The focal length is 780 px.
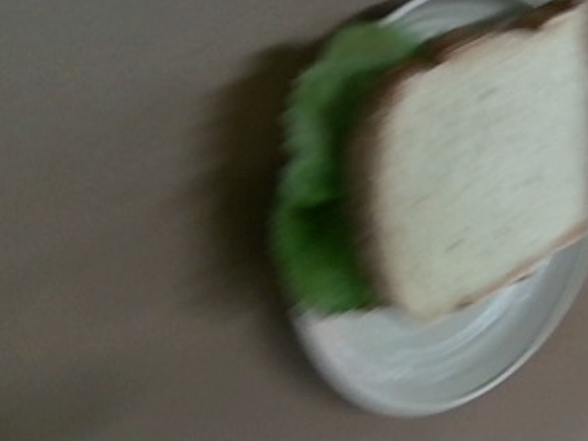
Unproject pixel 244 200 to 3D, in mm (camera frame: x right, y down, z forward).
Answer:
(-19, -8, 312)

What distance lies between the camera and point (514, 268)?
0.33m

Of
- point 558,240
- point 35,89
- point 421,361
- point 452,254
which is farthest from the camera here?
point 421,361

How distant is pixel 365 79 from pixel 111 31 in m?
0.09

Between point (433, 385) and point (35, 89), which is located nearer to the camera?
point (35, 89)

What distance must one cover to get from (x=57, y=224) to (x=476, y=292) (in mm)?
165

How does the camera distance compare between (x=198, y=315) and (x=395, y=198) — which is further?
(x=198, y=315)

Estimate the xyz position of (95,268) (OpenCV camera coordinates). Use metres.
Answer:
(-0.069, 0.017, 0.284)

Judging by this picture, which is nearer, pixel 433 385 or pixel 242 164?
pixel 242 164

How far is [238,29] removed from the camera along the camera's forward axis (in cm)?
29.3

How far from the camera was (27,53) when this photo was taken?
0.26 meters

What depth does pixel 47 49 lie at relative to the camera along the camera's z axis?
258 millimetres

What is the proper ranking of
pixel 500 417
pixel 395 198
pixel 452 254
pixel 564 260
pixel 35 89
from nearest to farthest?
1. pixel 35 89
2. pixel 395 198
3. pixel 452 254
4. pixel 564 260
5. pixel 500 417

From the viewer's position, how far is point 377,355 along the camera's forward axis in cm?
35.2

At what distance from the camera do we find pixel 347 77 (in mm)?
281

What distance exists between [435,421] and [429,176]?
6.75 inches

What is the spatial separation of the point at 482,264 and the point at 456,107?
72mm

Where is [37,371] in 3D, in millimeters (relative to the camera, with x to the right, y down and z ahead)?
(-87, 52, 280)

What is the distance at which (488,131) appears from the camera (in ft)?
0.98

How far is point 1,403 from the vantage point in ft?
0.91

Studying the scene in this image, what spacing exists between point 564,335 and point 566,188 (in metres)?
0.15

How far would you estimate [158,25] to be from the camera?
0.28m

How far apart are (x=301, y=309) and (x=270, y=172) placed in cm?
5.6
